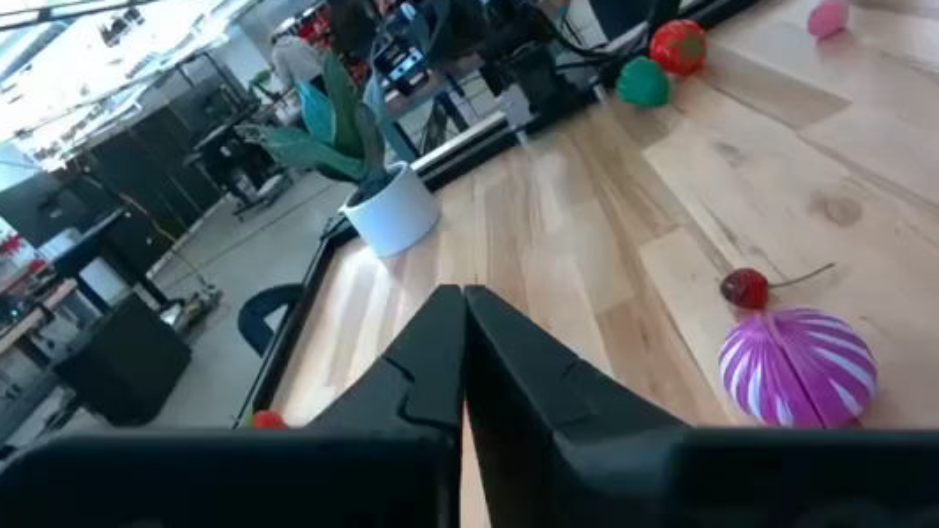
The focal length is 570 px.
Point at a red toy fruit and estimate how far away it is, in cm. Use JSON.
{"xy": [680, 45], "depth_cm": 58.0}
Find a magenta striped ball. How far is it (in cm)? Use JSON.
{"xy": [796, 359], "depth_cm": 22.0}
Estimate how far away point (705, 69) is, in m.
0.575
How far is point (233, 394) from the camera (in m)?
2.741
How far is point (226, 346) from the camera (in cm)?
331.8
